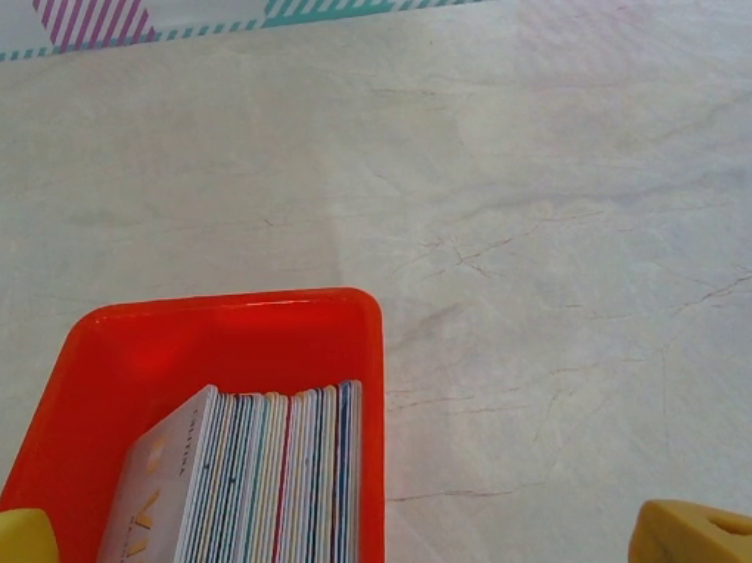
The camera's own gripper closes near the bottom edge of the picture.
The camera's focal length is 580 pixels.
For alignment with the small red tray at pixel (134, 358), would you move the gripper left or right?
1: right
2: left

2

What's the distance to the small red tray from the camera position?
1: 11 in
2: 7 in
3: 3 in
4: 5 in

2

